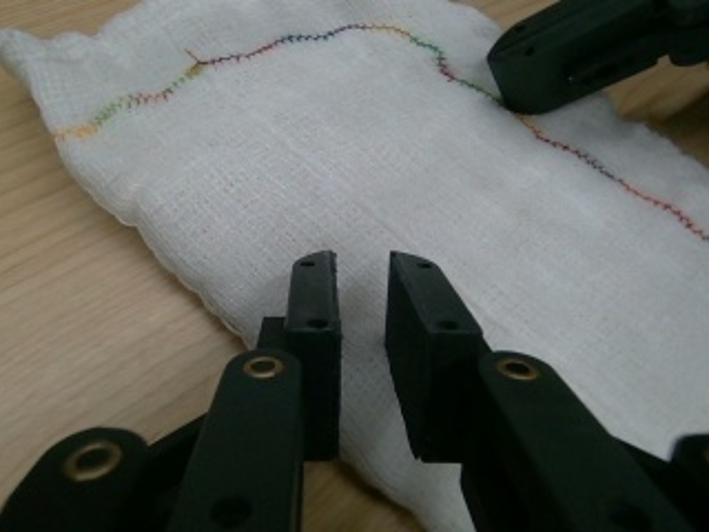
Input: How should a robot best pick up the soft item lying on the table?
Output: Pinch a raised fold or edge gently.
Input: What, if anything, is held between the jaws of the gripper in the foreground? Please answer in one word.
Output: Nothing
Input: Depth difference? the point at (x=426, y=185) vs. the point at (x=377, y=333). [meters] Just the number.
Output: 0.027
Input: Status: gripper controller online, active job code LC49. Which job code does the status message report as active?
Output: LC49
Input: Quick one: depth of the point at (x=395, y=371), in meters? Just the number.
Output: 0.089
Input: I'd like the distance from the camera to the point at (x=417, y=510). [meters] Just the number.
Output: 0.087
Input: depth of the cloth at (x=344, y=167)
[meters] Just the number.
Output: 0.119
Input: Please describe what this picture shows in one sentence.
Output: A black robotic gripper with open jaws is positioned over a white cloth with multicoloured zigzag stitching on a wooden surface, while another black device reaches in at the upper right.
